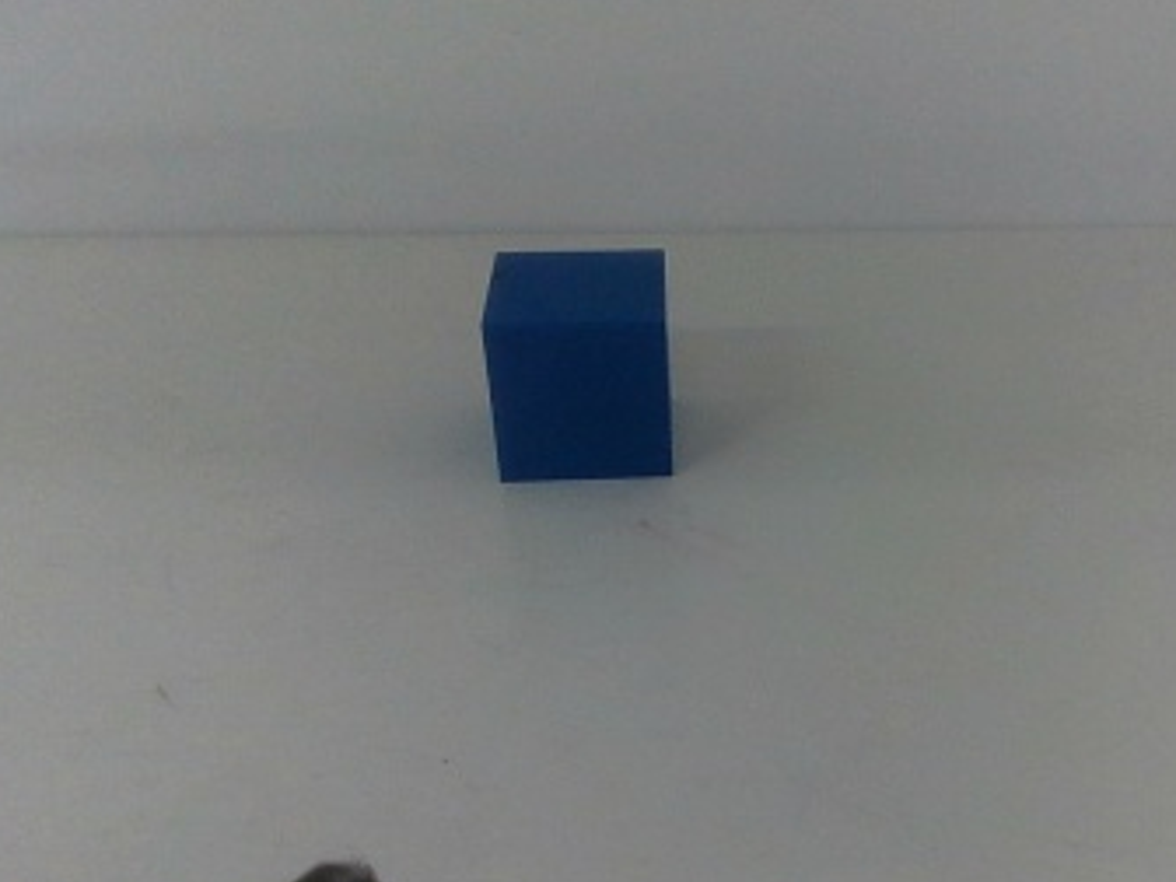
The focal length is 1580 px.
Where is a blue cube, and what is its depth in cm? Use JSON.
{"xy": [579, 302], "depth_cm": 45.2}
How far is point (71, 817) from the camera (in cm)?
34.7
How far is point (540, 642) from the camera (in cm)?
40.4
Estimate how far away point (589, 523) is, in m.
0.45
